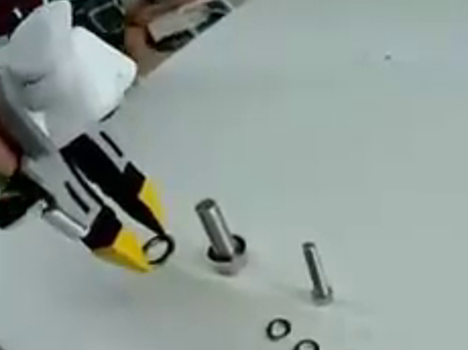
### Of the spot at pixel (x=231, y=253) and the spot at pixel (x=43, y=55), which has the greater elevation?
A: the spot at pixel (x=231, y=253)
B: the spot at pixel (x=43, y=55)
B

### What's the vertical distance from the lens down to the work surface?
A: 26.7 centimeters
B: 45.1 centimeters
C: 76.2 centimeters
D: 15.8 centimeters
A

